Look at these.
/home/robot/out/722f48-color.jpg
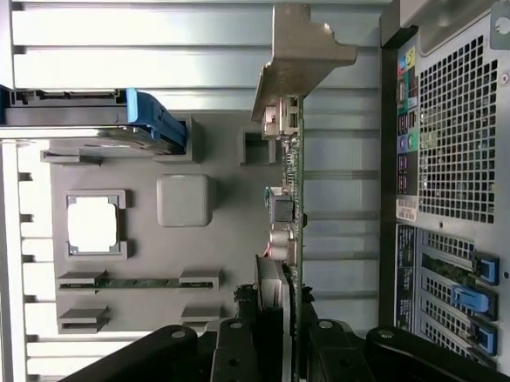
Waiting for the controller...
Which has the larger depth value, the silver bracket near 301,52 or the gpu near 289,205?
The gpu is the more distant one.

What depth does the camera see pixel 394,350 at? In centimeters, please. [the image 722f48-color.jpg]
The depth is 9.3 cm.

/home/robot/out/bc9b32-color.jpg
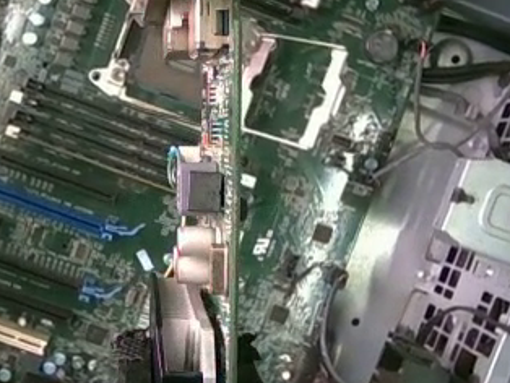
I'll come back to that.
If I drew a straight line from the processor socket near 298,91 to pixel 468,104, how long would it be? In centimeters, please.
11.9 cm or so.

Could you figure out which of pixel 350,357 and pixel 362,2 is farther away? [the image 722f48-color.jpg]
Looks like pixel 362,2.

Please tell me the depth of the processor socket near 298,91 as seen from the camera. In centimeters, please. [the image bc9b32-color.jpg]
I'd estimate 41.1 cm.

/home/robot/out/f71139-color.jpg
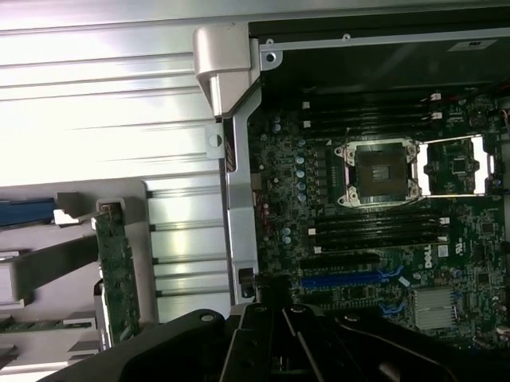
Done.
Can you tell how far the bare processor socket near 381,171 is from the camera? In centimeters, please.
About 35.3 cm from the camera.

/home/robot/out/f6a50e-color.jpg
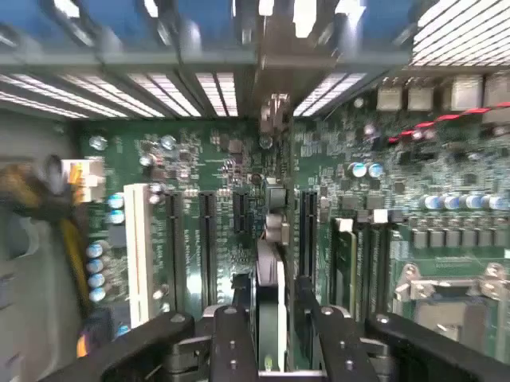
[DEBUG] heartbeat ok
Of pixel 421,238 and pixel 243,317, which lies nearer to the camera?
Pixel 243,317, by the look of it.

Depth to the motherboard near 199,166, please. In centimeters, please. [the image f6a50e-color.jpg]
19.1 cm.

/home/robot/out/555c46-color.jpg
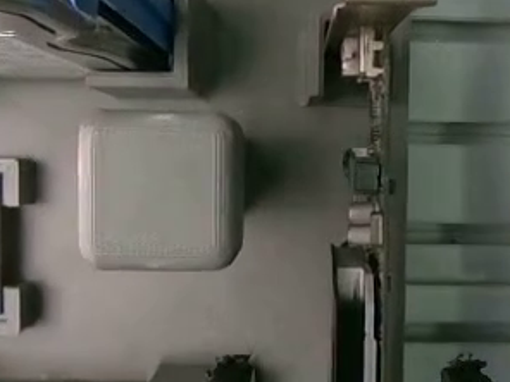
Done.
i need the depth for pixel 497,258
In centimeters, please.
It's about 26.3 cm away.

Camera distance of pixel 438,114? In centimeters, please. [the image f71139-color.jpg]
I'd say 33.5 cm.

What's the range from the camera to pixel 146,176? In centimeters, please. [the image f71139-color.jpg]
Roughly 36.9 cm.

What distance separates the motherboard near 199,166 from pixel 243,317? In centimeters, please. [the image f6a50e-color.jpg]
That's roughly 11.0 cm.

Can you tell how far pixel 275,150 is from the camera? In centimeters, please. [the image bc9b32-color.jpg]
41.1 cm from the camera.

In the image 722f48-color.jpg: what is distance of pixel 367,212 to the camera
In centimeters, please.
It's about 33.4 cm away.

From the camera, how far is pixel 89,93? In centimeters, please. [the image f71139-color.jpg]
The camera is 36.6 cm from pixel 89,93.

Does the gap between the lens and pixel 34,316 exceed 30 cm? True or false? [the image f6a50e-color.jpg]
false

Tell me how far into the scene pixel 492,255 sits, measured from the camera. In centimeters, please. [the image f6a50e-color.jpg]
20.1 cm.

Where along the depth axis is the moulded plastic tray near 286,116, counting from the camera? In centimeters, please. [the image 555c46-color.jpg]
It's roughly 26.1 cm from the lens.

